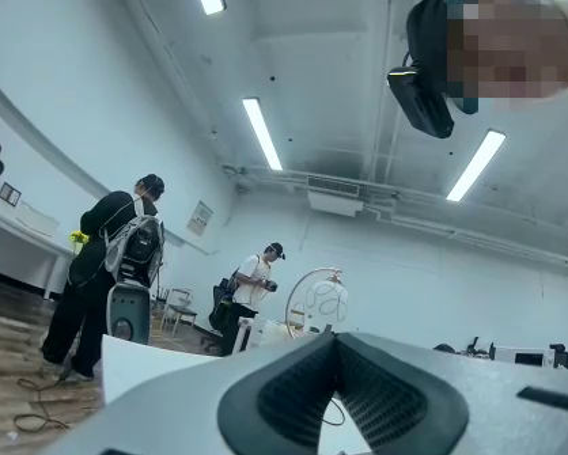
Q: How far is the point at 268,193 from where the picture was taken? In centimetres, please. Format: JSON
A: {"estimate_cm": 444.6}
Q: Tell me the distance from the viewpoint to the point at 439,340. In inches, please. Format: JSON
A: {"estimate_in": 94.5}
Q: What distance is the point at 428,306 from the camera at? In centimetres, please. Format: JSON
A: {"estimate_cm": 266.1}
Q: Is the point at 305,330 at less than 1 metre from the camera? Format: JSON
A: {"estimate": false}
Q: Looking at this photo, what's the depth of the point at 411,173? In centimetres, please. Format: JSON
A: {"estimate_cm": 292.0}
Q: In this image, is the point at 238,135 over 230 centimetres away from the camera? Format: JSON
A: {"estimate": true}
